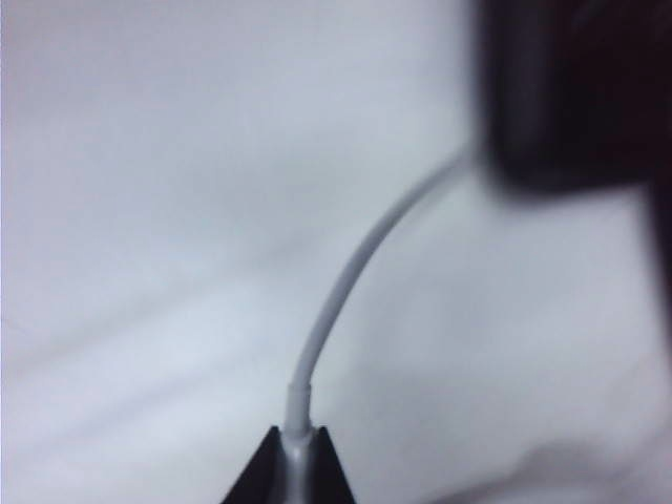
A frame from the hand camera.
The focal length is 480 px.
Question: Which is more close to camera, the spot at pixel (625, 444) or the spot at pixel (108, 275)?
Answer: The spot at pixel (108, 275).

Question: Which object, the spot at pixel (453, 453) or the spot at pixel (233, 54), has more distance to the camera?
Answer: The spot at pixel (453, 453).

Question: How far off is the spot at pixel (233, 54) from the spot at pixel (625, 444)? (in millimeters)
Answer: 184 mm.

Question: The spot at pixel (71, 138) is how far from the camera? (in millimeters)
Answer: 117 mm.

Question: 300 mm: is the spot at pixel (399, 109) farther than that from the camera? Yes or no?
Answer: No.

